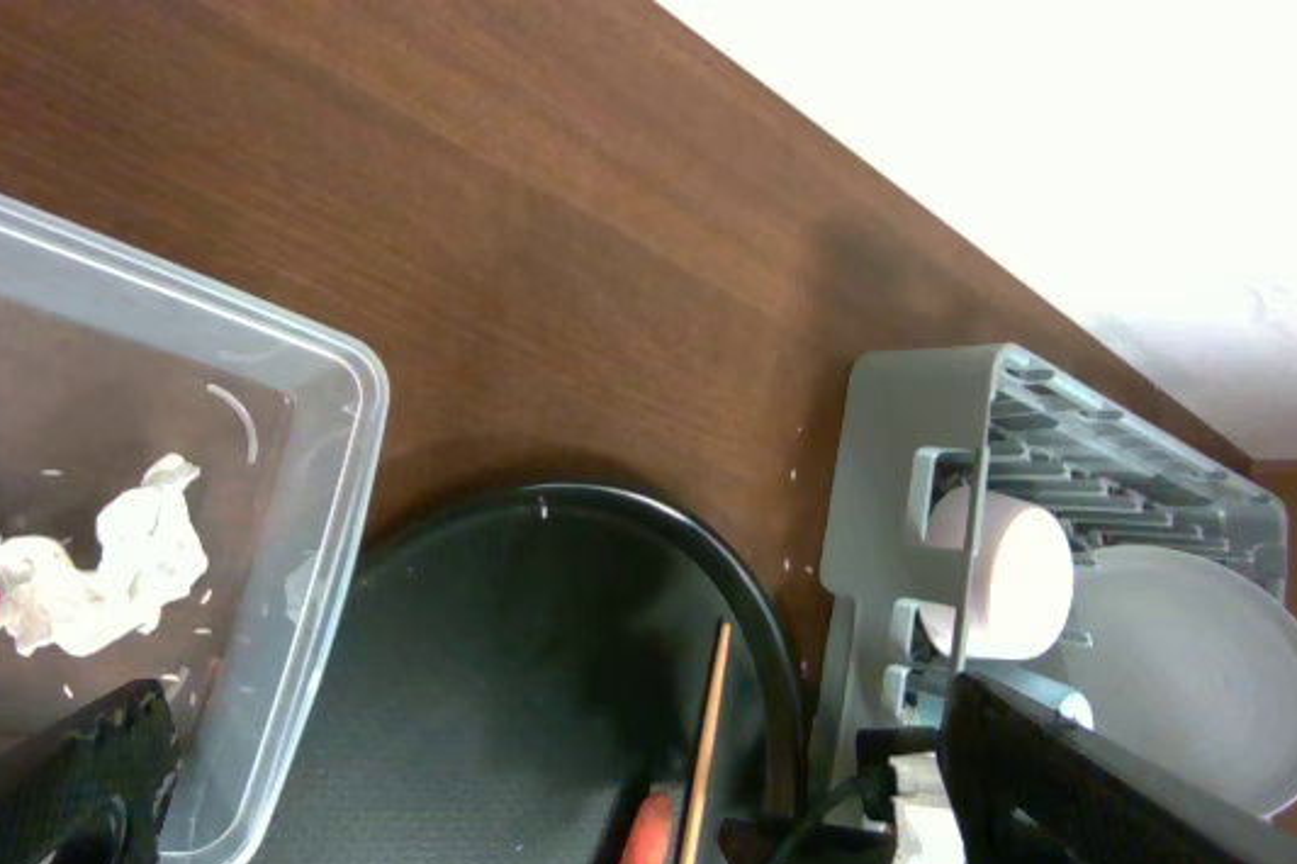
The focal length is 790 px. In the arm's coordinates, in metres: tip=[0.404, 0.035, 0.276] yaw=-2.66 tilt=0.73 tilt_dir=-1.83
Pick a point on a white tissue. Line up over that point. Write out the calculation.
White tissue: at (62, 607)
Where the gripper would land: (220, 548)
Offset right in the image ~ -0.057 m
Offset up in the image ~ -0.019 m
Image right, in the arm's axes = (cos(yaw), sin(yaw)) = (cos(-2.66), sin(-2.66)) = (-0.886, -0.463)
Image up, in the arm's axes = (-sin(yaw), cos(yaw)) = (0.463, -0.886)
Move = offset right * image right + offset up * image up = -0.057 * (-0.886, -0.463) + (-0.019) * (0.463, -0.886) = (0.042, 0.043) m
New position = tip + move = (0.404, 0.035) + (0.042, 0.043) = (0.446, 0.078) m
Distance to move = sqrt(0.042**2 + 0.043**2) = 0.060 m
Already lined up (within 0.02 m)? 0.060 >= 0.02, so no
